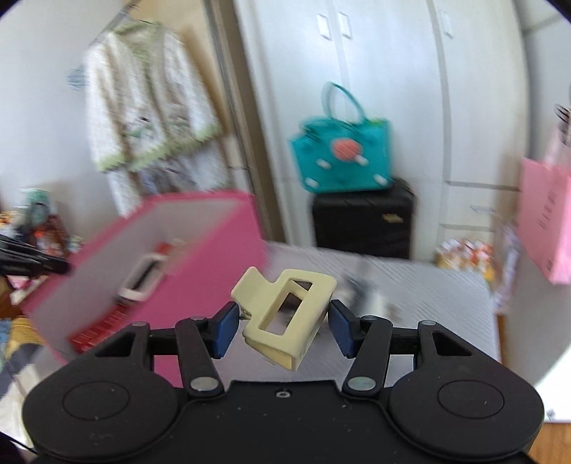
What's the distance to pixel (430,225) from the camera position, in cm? Roughly 95.9 cm.
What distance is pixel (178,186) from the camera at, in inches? Roughly 60.2 in.
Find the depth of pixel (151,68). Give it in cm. Roughly 80.9 cm.
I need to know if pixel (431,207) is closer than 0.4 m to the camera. No.
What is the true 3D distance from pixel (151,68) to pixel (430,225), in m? Roughly 1.318 m.
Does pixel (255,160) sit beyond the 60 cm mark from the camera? Yes.
